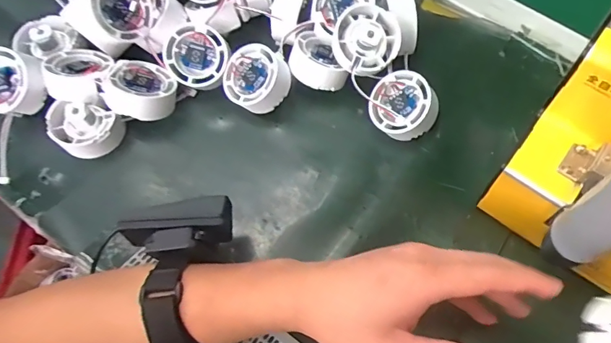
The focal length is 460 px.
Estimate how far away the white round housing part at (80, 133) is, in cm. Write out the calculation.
Edges: (46, 129), (126, 129)
True size ≈ 6.7 cm
Size in pixels = 126 - 46 = 80 px
Distance = focal length · true size / size in pixels = 460 · 6.7 / 80 = 38.5 cm
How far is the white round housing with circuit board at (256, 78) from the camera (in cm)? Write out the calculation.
Edges: (256, 43), (256, 114)
True size ≈ 6.3 cm
Size in pixels = 114 - 43 = 71 px
Distance = focal length · true size / size in pixels = 460 · 6.3 / 71 = 40.8 cm
